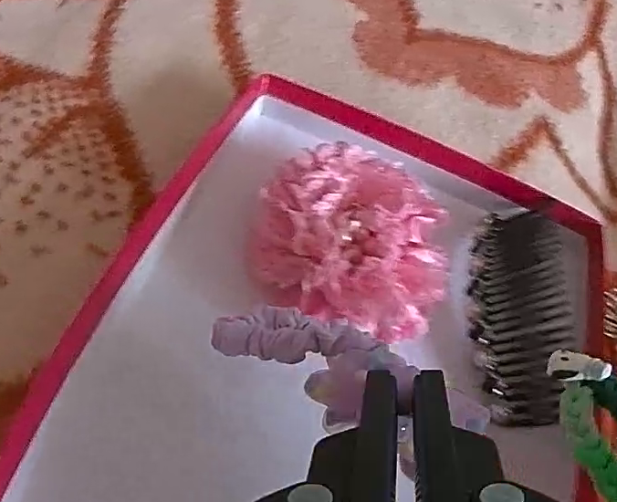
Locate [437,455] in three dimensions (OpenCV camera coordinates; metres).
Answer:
(0.021, 0.035, 0.089)

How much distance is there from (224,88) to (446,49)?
0.17 m

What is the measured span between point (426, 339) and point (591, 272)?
0.11 meters

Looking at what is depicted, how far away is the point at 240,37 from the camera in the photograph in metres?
0.35

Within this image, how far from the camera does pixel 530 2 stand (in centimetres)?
42.8

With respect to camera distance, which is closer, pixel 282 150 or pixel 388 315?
pixel 388 315

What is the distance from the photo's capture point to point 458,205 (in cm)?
29.9

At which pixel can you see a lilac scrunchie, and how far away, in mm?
[283,333], 147 mm

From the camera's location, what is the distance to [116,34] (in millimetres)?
333

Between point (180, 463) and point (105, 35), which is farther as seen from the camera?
point (105, 35)

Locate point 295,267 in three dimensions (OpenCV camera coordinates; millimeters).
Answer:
(-6, 7, 234)

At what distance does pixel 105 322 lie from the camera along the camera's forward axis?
0.22m

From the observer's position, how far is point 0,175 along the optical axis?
0.25m

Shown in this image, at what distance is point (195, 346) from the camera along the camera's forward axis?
0.23 metres

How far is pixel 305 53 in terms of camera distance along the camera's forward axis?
0.36 m

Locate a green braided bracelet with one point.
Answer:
[611, 443]

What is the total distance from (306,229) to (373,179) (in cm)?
4.3

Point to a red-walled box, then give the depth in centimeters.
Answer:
[429,146], 29.6 centimeters

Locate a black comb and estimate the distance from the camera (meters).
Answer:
[520,319], 0.245 meters

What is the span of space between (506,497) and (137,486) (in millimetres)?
154

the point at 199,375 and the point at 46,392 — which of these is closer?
the point at 46,392

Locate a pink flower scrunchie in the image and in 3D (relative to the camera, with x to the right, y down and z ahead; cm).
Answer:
(351, 251), at (1.8, 0.0, 23.7)
